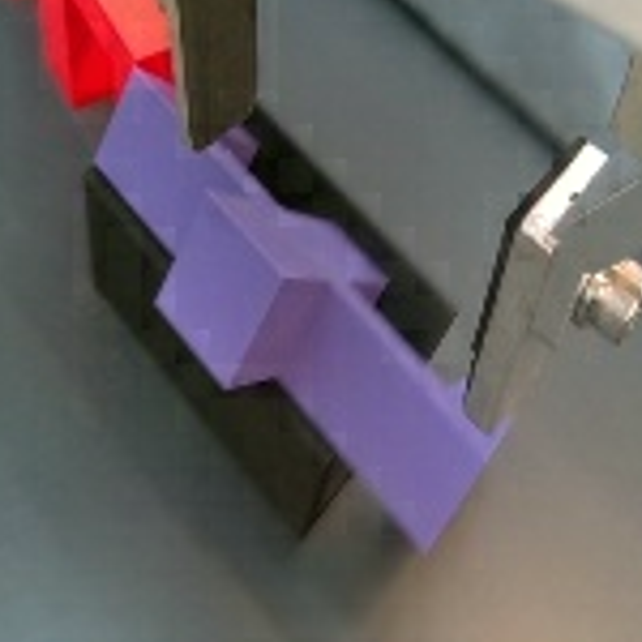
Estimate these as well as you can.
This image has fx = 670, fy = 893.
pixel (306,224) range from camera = 244 millimeters
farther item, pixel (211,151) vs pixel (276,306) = pixel (211,151)
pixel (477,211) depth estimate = 349 millimeters
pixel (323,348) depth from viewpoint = 212 millimeters
